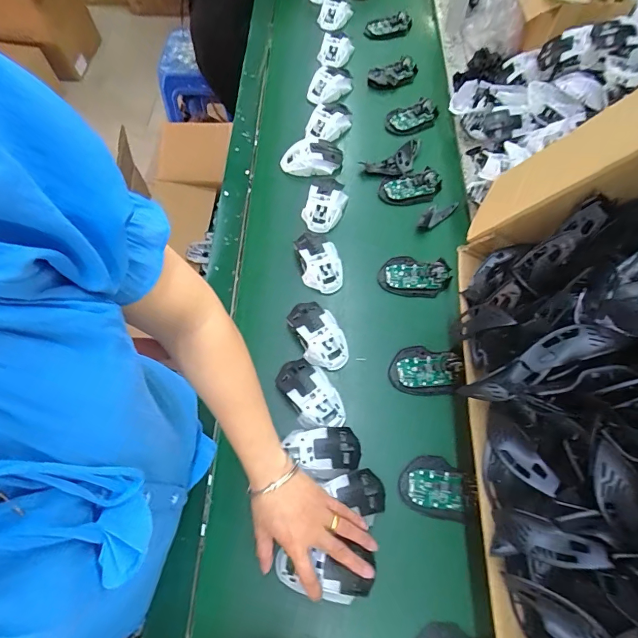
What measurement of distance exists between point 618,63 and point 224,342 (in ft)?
2.599

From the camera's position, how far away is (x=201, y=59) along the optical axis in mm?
1334

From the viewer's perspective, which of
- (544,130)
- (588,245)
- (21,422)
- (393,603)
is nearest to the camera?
(21,422)

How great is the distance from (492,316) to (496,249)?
0.398ft

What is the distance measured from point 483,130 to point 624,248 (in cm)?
45.3

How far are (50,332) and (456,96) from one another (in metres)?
0.845

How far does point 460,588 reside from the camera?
0.467 m

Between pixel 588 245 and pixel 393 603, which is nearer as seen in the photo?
pixel 588 245

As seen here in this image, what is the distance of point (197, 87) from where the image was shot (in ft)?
4.387

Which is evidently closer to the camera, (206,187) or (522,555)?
(522,555)

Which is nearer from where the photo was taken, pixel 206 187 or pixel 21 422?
pixel 21 422

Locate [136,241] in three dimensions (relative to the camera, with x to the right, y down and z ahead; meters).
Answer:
(-0.129, -0.055, 0.291)

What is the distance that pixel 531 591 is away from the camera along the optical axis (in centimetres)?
35.4

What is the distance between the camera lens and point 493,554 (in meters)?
0.371

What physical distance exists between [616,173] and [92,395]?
479mm

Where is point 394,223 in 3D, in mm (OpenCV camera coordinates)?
(132, -165, 700)

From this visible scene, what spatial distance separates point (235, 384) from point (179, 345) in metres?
0.067

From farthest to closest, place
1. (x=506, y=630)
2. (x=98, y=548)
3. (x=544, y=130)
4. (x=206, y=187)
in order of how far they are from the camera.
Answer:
(x=206, y=187)
(x=544, y=130)
(x=506, y=630)
(x=98, y=548)

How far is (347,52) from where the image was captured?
86.5cm

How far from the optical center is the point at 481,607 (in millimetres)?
453

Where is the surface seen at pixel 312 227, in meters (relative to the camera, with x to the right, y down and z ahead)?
(-0.012, -0.157, 0.701)

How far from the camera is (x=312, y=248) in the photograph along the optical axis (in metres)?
0.647

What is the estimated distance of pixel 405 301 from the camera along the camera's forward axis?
64.7cm
